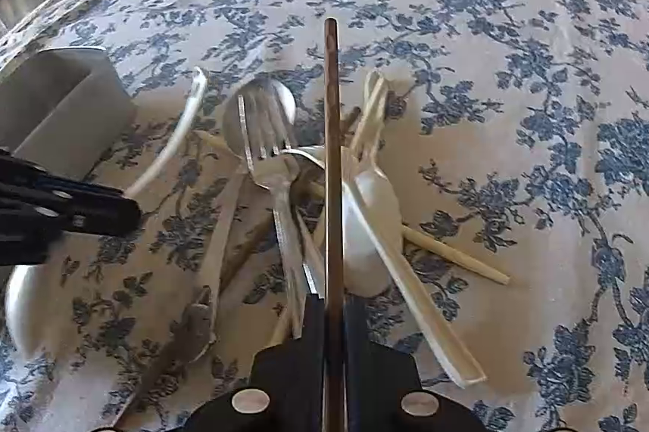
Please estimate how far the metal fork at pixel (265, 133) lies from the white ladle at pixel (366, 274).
It comes to 109 mm.
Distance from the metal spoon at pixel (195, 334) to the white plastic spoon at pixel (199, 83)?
The distance is about 201 mm.
